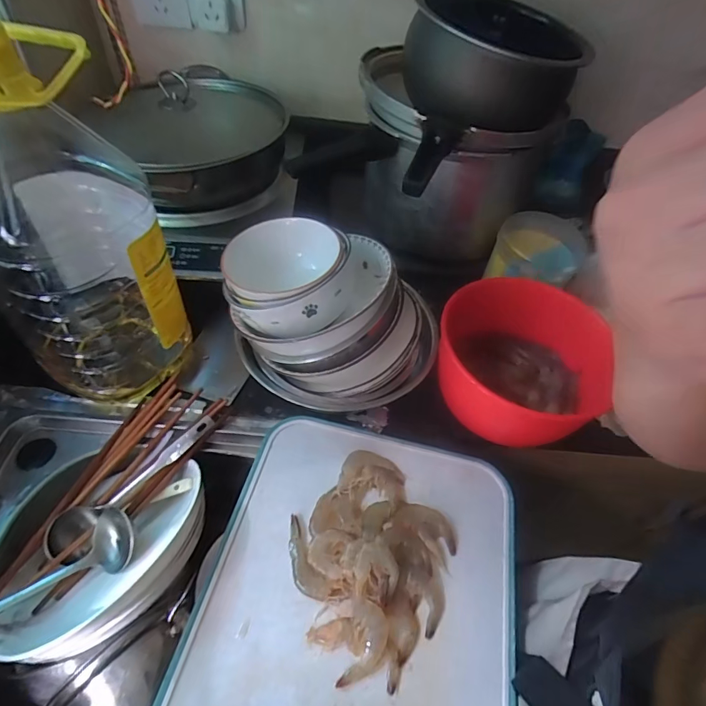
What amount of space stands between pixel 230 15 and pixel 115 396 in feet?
1.934

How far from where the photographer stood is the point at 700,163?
112mm

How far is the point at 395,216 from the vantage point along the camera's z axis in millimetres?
625

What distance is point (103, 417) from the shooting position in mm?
486

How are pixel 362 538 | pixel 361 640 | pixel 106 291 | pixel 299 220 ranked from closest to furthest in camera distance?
pixel 361 640 → pixel 362 538 → pixel 299 220 → pixel 106 291

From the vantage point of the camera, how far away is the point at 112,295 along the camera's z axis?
55.4 cm

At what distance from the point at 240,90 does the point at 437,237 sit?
39.5 centimetres

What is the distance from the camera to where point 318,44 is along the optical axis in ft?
2.234

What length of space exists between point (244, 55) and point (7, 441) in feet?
2.210

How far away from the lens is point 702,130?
11.6 centimetres

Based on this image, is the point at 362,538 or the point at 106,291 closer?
the point at 362,538

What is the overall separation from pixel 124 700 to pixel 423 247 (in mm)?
616

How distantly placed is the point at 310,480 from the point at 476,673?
0.723 ft

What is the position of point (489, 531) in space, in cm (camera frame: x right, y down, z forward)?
(13.6, 17.8, 43.4)

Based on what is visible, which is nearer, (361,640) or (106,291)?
(361,640)

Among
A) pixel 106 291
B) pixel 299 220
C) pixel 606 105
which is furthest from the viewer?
pixel 606 105

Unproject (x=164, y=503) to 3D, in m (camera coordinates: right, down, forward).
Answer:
(-0.196, 0.156, 0.450)

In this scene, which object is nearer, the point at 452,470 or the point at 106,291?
the point at 452,470

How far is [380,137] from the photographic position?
0.558m

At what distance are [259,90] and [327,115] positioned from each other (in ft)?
0.540

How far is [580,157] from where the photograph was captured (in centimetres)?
81.0

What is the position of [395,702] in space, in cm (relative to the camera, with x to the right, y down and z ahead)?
(3.4, 27.8, 34.6)

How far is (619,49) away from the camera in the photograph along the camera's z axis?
72.1cm
